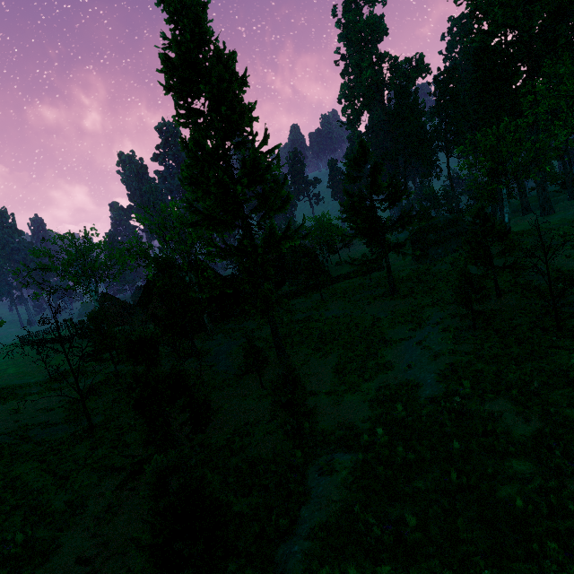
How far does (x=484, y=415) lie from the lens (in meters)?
9.59

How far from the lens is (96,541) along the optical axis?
29.3ft

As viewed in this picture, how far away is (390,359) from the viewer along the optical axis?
1783 cm

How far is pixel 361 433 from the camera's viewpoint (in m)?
11.3

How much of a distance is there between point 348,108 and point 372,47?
16780 mm

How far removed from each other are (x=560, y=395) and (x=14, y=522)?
62.4ft

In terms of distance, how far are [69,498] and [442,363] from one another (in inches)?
666

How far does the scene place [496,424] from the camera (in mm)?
9234

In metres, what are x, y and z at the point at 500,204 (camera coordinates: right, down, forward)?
(31.72, -12.30, 42.56)

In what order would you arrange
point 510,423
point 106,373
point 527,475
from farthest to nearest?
1. point 106,373
2. point 510,423
3. point 527,475

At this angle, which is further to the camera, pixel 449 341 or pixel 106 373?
pixel 106 373

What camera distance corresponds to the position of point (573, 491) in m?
6.30

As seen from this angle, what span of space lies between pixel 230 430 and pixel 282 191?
14.4 m

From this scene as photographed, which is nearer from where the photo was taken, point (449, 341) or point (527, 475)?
point (527, 475)

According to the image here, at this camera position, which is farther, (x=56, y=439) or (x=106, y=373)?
(x=106, y=373)

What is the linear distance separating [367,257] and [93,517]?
105 ft

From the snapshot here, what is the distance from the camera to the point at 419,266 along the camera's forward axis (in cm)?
3441

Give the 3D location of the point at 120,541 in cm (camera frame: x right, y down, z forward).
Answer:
(-506, 774, 873)

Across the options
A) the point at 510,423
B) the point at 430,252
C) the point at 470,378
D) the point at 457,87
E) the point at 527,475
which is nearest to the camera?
the point at 527,475

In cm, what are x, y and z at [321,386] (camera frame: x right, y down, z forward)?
(204, 585, 1695)

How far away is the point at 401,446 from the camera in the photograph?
9.42m

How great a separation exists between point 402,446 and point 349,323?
15.6 m

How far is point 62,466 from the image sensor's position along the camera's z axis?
41.7 feet
